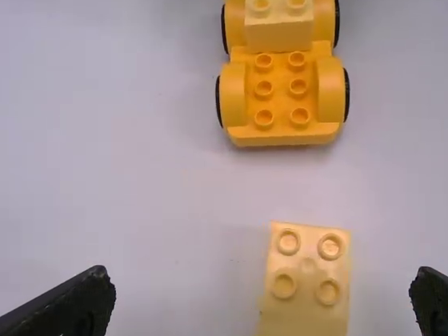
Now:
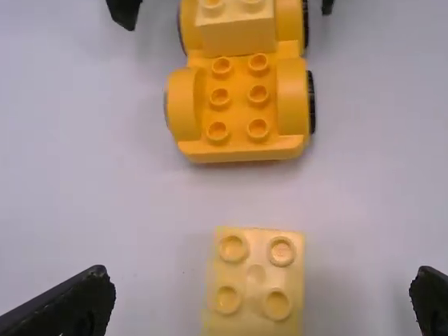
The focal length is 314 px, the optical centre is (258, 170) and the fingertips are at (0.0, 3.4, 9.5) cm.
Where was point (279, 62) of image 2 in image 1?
[318, 60]
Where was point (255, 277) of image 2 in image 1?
[308, 268]
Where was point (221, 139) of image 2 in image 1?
[267, 125]
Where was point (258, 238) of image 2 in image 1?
[310, 234]
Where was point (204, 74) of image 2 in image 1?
[248, 67]
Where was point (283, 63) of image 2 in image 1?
[322, 61]
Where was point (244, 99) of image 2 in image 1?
[285, 91]
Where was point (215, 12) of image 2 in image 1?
[262, 14]
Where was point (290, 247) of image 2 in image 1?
[338, 243]
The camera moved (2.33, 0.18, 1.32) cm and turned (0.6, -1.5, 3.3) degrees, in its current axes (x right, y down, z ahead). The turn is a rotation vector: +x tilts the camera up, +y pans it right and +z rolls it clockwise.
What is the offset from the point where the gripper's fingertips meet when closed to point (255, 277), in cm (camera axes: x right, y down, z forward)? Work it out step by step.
In image 1: (308, 268)
Lens distortion: small
Corrected for the turn = (308, 268) rotated by (-0.6, 1.5, -3.3) degrees = (322, 269)
Disparity in x = 322 - 255 = 67 px
Pixels from centre = 322 - 258 = 64 px
Depth = (focal length × move right - pixels from centre × move ahead) / disparity = (314 × 2.33 - 64 × 1.32) / 67 = (731.62 - 84.48) / 67 = 647.14 / 67 = 9.7 cm
Right of the camera = (x - centre x) × depth / focal length = (255 - 258) × 9.7 / 314 = -0.1 cm
Down from the camera = (y - centre y) × depth / focal length = (277 - 170) × 9.7 / 314 = 3.3 cm
From the fingertips = (right, down, depth) - fingertips = (-0.1, 3.3, 9.7) - (0.0, 3.4, 9.5) = (-0.1, -0.1, 0.2) cm
Would closing now pinch that exact spot? yes
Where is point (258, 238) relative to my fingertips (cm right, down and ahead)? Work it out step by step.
In image 1: (310, 234)
Lens distortion: small
Corrected for the turn = (310, 234) rotated by (-0.6, 1.5, -3.3) degrees = (322, 234)
Disparity in x = 322 - 258 = 64 px
Pixels from centre = 322 - 258 = 64 px
Depth = (focal length × move right - pixels from centre × move ahead) / disparity = (314 × 2.33 - 64 × 1.32) / 64 = (731.62 - 84.48) / 64 = 647.14 / 64 = 10.1 cm
Right of the camera = (x - centre x) × depth / focal length = (258 - 258) × 10.1 / 314 = 0.0 cm
Down from the camera = (y - centre y) × depth / focal length = (238 - 170) × 10.1 / 314 = 2.2 cm
From the fingertips = (right, down, depth) - fingertips = (0.0, 2.2, 10.1) - (0.0, 3.4, 9.5) = (0.0, -1.2, 0.6) cm
Would closing now pinch that exact spot? maybe
